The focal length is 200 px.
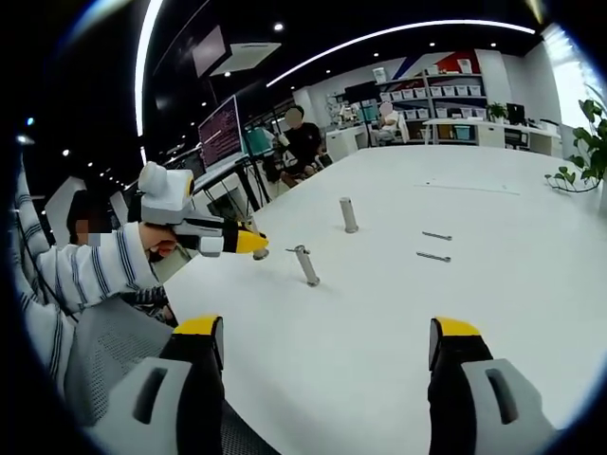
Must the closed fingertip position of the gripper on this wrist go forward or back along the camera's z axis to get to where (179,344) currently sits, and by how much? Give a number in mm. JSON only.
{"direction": "back", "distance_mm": 33}

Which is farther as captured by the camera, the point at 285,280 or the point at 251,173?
the point at 251,173

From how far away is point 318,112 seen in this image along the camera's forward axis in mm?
5428

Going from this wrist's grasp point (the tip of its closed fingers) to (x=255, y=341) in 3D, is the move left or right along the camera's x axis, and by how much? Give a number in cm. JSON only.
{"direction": "left", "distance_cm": 7.9}

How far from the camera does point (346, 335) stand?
193 millimetres

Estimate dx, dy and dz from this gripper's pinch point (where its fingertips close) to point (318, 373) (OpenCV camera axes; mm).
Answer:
(-3, 77, 37)

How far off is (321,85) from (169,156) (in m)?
4.874

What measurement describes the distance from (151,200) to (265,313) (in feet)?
0.682

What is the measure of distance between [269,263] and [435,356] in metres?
0.307

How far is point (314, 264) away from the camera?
315mm

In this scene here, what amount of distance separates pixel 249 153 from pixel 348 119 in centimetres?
326.4

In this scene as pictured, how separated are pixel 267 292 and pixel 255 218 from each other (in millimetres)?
332

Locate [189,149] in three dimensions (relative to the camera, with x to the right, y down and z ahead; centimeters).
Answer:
(-355.3, -229.5, 443.3)

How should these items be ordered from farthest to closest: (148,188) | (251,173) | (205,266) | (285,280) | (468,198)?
(251,173)
(205,266)
(468,198)
(285,280)
(148,188)

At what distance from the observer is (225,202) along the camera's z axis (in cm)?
219.0

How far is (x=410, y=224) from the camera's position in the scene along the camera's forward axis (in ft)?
1.091

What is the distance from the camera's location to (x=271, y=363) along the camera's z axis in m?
0.182

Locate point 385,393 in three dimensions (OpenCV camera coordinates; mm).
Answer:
(59, 141, 125)

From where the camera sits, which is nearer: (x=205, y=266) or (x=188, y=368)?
(x=188, y=368)

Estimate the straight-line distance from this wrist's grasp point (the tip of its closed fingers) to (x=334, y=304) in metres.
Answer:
0.115

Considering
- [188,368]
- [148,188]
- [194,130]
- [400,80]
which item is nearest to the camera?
[188,368]

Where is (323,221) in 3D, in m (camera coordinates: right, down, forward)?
(0.015, -0.023, 0.437)

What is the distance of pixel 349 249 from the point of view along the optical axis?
32.3cm

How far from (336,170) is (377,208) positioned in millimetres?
438

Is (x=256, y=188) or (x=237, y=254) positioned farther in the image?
(x=256, y=188)

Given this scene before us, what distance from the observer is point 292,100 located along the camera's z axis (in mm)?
5311

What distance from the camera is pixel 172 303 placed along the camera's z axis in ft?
1.047
